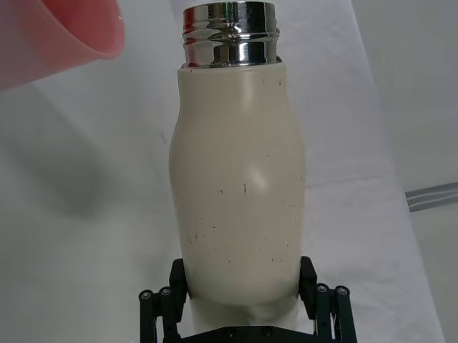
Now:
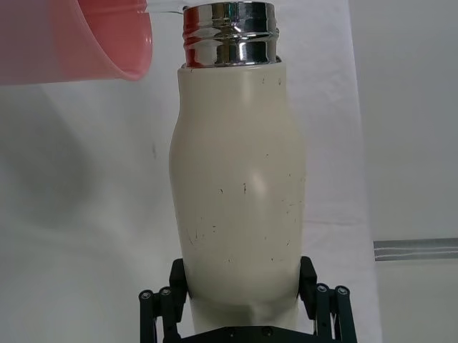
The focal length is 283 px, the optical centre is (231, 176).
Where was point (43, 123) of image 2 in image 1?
[46, 123]
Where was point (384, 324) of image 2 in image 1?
[431, 273]
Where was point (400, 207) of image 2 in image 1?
[429, 151]
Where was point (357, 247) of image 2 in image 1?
[386, 198]
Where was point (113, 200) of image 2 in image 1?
[129, 187]
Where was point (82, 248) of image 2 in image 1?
[107, 233]
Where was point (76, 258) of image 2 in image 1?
[104, 242]
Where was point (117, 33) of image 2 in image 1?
[88, 18]
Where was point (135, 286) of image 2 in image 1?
[167, 265]
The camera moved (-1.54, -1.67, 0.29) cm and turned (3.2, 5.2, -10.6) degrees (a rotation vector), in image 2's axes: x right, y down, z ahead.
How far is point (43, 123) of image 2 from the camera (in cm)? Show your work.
Same point in image 1: (46, 123)
Lens distortion: small
Corrected for the turn = (46, 123) rotated by (-3.2, -5.2, 10.6) degrees = (22, 99)
Parallax in y = 99 - 123 = -24 px
Pixels from centre = 99 - 176 = -77 px
Depth = (focal length * move down - pixels from centre * move ahead) / parallax = (283 * (-1.67) - (-77) * 0.29) / (-24) = (-472.61 - (-22.33)) / (-24) = -450.28 / (-24) = 18.8 cm
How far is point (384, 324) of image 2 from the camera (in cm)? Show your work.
Same point in image 1: (431, 273)
Lens distortion: small
Corrected for the turn = (431, 273) rotated by (-3.2, -5.2, 10.6) degrees = (377, 317)
Parallax in x = 377 - 384 = -7 px, too small to triangulate
Estimated depth ≈ 71.5 cm
